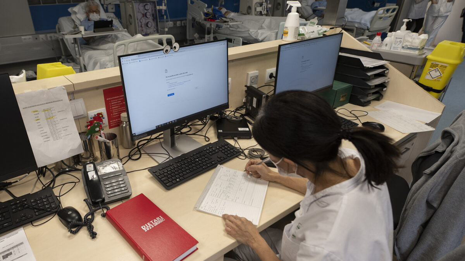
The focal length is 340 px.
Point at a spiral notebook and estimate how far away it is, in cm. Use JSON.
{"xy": [233, 194], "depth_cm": 131.3}
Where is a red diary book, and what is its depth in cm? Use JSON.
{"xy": [151, 231], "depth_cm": 111.0}
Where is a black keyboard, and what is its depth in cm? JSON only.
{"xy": [193, 163], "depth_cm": 145.5}
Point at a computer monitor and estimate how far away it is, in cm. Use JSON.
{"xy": [173, 92], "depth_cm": 143.9}
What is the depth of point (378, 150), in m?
0.926
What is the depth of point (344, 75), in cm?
219.8
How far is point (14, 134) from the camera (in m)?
1.144
